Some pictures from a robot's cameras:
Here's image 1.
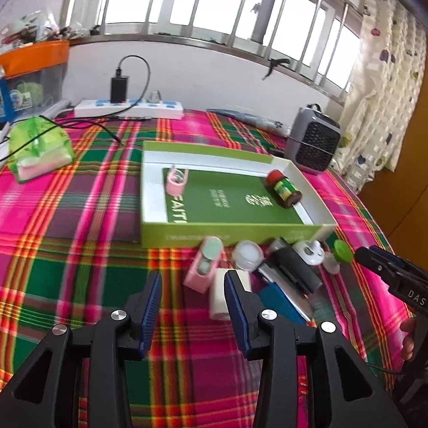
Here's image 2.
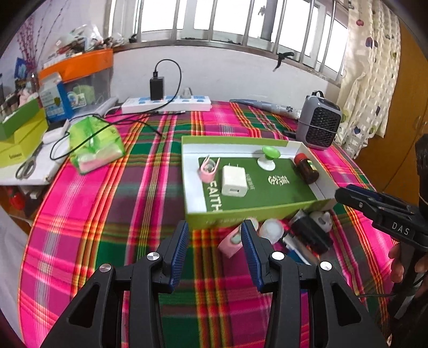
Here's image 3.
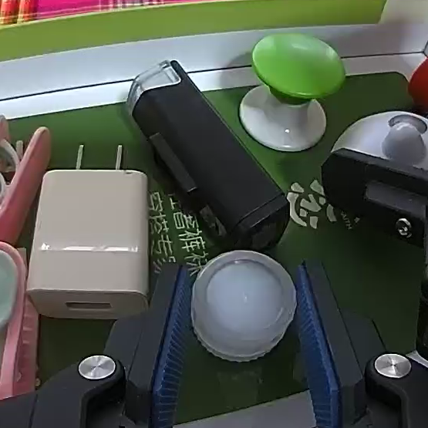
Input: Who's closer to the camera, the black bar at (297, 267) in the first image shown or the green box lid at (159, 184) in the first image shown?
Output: The black bar.
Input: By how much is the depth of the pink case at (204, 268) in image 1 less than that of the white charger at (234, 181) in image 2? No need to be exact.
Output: 2 in.
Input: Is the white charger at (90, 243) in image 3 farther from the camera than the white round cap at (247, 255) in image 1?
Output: No.
